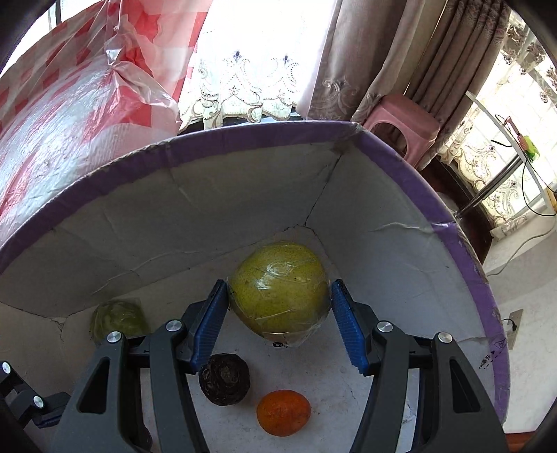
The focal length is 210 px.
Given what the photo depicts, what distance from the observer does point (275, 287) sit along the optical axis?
0.100 meters

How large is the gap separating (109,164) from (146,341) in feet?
0.258

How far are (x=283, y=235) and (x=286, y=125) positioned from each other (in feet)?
0.374

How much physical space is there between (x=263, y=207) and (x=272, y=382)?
0.440ft

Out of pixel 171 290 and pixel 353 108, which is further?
pixel 353 108

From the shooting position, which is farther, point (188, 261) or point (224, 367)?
point (188, 261)

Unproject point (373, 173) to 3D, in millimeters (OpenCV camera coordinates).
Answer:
(53, -33, 110)

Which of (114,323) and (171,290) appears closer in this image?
(114,323)

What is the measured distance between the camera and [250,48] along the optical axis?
0.619 metres

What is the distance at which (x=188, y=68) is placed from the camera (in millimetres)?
227

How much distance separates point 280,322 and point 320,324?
2.5 centimetres

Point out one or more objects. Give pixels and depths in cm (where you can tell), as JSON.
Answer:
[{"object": "box wall", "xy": [209, 195], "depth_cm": 11.4}, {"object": "film-wrapped green fruit", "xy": [278, 287]}]

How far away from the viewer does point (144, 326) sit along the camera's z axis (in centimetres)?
13.0

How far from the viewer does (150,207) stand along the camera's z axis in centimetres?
9.9

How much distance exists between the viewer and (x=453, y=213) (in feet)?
3.385

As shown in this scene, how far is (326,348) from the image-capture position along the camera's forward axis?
0.154 meters

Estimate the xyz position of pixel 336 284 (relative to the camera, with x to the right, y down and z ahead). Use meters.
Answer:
(0.031, 0.030, 0.114)

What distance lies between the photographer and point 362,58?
1.811 feet
